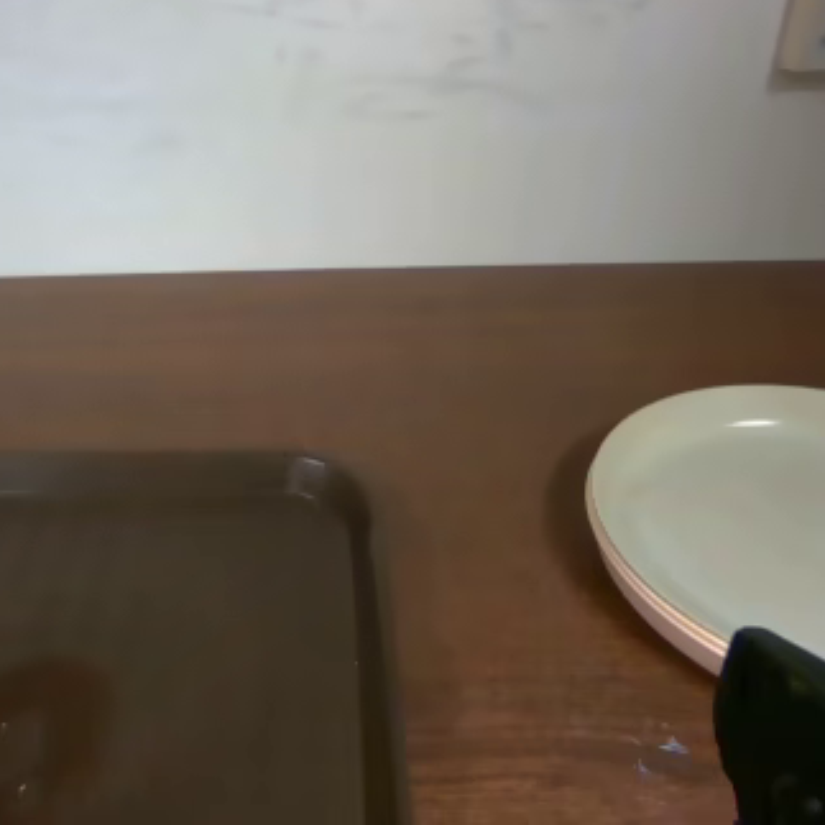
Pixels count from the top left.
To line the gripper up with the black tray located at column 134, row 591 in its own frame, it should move 3.0 inches to the left and 6.0 inches down.
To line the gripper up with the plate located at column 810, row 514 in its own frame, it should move 8.4 inches to the right and 5.4 inches down.
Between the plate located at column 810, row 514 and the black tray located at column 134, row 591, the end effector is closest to the black tray.
